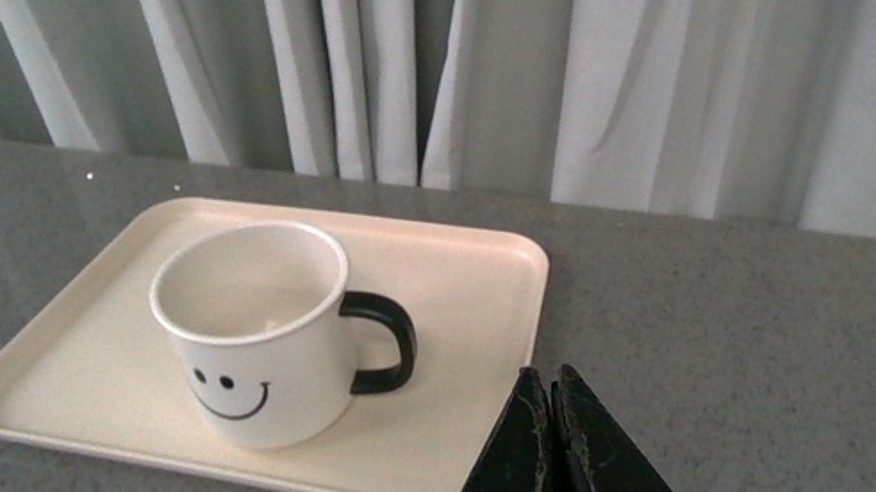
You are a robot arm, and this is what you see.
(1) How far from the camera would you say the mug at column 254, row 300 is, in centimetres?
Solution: 39.8 cm
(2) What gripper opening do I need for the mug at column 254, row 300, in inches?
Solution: 3.3 in
